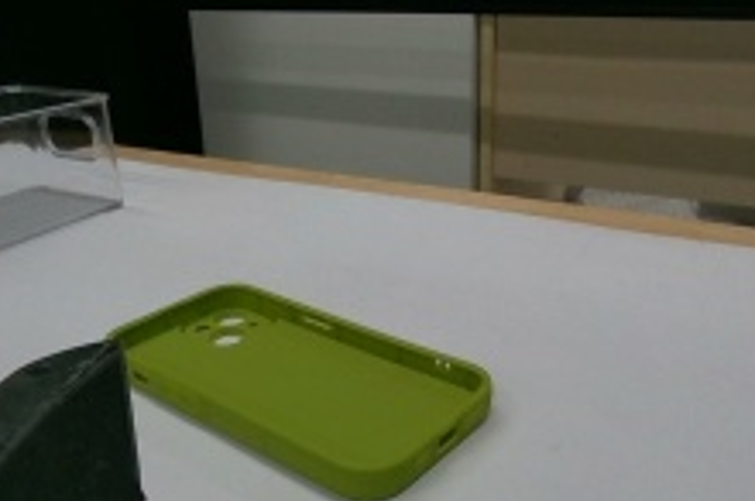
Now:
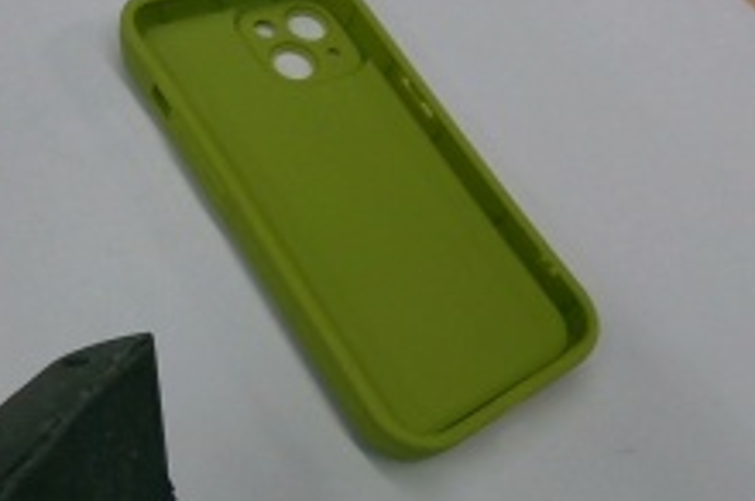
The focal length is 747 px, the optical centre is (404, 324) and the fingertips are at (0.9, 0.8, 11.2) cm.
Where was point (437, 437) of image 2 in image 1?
[390, 460]
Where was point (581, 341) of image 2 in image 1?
[479, 388]
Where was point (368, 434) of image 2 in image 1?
[339, 486]
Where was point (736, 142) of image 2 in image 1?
[562, 275]
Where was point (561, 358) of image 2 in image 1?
[470, 401]
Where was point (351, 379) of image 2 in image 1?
[313, 455]
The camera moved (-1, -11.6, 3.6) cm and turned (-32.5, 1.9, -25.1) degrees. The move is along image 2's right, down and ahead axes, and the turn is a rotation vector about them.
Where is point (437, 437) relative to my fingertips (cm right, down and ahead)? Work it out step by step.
Match in image 1: (390, 460)
Lens distortion: small
With the camera's turn undone = (390, 460) rotated by (32.5, -1.9, 25.1) degrees = (402, 7)
Parallax in y = 7 − 437 = -430 px
Pixels from centre = 7 − 324 = -317 px
Depth = (focal length × move down − pixels from centre × move ahead) ÷ parallax = (747 × (-11.6) − (-317) × 3.6) ÷ (-430) = (-8665.2 − (-1141.2)) ÷ (-430) = -7524 ÷ (-430) = 17.5 cm
Right of the camera = (x − centre x) × depth ÷ focal length = (437 − 404) × 17.5 ÷ 747 = 0.8 cm
Down from the camera = (y − centre y) × depth ÷ focal length = (437 − 324) × 17.5 ÷ 747 = 2.6 cm
From the fingertips = (right, down, depth) − fingertips = (0.8, 2.6, 17.5) − (0.9, 0.8, 11.2) = (-0.1, 1.8, 6.3) cm
Would closing now pinch that exact spot? no
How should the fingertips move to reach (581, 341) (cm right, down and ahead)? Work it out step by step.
Match in image 1: (479, 388)
Lens distortion: small
With the camera's turn undone = (479, 388) rotated by (32.5, -1.9, 25.1) degrees = (523, -25)
Parallax in y = -25 − 341 = -366 px
Pixels from centre = -25 − 324 = -349 px
Depth = (focal length × move down − pixels from centre × move ahead) ÷ parallax = (747 × (-11.6) − (-349) × 3.6) ÷ (-366) = (-8665.2 − (-1256.4)) ÷ (-366) = -7408.8 ÷ (-366) = 20.2 cm
Right of the camera = (x − centre x) × depth ÷ focal length = (581 − 404) × 20.2 ÷ 747 = 4.8 cm
Down from the camera = (y − centre y) × depth ÷ focal length = (341 − 324) × 20.2 ÷ 747 = 0.5 cm
From the fingertips = (right, down, depth) − fingertips = (4.8, 0.5, 20.2) − (0.9, 0.8, 11.2) = (3.9, -0.3, 9.0) cm
Would closing now pinch that exact spot? no
